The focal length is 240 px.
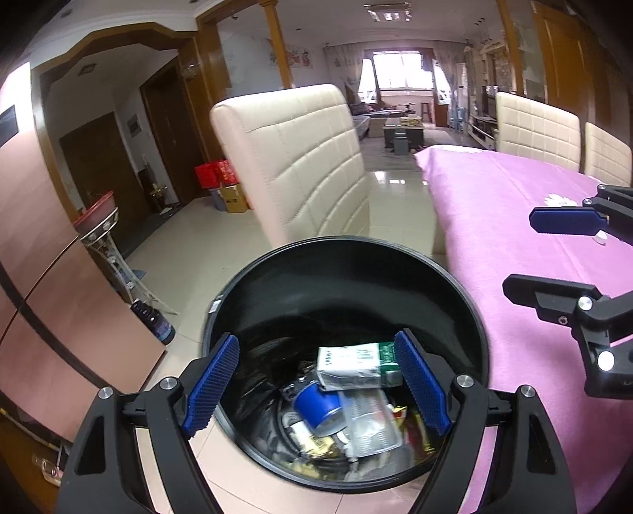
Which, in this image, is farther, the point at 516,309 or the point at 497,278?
the point at 497,278

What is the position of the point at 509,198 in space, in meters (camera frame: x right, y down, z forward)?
(0.321, -0.117, 0.298)

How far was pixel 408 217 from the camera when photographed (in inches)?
68.23

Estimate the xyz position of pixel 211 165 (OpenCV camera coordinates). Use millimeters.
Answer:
(-1123, -1101, 2244)

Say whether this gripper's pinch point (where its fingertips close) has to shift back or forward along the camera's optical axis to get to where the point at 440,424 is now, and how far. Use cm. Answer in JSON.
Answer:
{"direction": "back", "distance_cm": 7.2}

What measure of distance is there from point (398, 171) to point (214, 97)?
214.5cm

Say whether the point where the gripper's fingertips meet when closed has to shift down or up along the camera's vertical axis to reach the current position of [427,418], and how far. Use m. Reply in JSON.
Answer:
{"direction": "down", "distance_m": 0.018}

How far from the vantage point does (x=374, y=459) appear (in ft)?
0.81

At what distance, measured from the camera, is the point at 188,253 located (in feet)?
6.48

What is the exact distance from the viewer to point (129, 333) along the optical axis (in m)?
0.89

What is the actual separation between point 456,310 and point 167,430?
21.5cm

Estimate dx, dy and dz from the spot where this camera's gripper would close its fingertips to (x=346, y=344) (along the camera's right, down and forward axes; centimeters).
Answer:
(3.9, 6.4, 17.3)

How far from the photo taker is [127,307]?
34.68 inches

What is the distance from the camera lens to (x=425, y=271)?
0.21m

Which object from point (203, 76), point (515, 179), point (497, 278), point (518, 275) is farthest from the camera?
point (203, 76)

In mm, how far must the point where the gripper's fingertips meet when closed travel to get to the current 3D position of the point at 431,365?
67

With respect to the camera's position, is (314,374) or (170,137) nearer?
(314,374)

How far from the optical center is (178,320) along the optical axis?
4.413 ft

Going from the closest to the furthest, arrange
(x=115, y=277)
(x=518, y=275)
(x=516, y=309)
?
(x=518, y=275) < (x=516, y=309) < (x=115, y=277)

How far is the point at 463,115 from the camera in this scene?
3554mm

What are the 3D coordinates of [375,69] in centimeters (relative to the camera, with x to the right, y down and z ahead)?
(134.5, -456.4, 403.9)

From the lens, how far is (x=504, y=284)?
9.5 centimetres

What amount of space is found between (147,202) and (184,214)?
1.03 m

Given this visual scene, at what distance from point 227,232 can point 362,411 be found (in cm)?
212.6

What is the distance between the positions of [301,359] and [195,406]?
0.29 metres

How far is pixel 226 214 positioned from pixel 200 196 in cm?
123.8

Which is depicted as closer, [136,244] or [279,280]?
[279,280]
